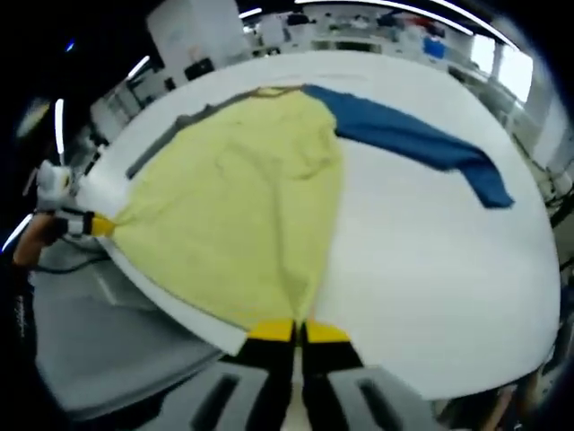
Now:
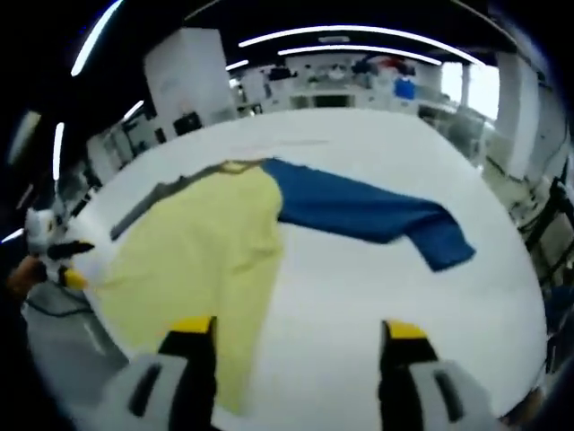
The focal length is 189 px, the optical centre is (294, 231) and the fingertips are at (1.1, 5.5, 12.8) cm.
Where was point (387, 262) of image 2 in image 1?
[443, 189]
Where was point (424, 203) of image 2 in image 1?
[470, 146]
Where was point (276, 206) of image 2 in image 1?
[330, 123]
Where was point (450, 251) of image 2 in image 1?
[496, 194]
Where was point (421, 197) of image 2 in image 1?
[467, 140]
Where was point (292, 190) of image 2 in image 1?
[343, 111]
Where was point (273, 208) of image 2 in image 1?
[327, 124]
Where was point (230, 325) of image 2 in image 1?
[295, 233]
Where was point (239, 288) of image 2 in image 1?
[301, 197]
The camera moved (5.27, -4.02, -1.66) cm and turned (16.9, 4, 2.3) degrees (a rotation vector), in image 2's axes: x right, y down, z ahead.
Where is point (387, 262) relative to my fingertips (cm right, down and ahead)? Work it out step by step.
Match in image 1: (443, 189)
Lens distortion: too large to triangulate
Depth ≈ 18.8 cm
Right of the camera ≈ 10.2 cm
Down from the camera ≈ 3.4 cm
From the fingertips = (right, down, depth) - fingertips = (10.2, 3.4, 18.8) - (1.1, 5.5, 12.8) = (9.1, -2.1, 6.0) cm
Would closing now pinch that exact spot? no
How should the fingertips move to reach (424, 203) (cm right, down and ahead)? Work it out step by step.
Match in image 1: (470, 146)
Lens distortion: too large to triangulate
Depth ≈ 23.4 cm
Right of the camera ≈ 19.7 cm
Down from the camera ≈ -4.3 cm
From the fingertips = (right, down, depth) - fingertips = (19.7, -4.3, 23.4) - (1.1, 5.5, 12.8) = (18.6, -9.8, 10.6) cm
Would closing now pinch that exact spot? no
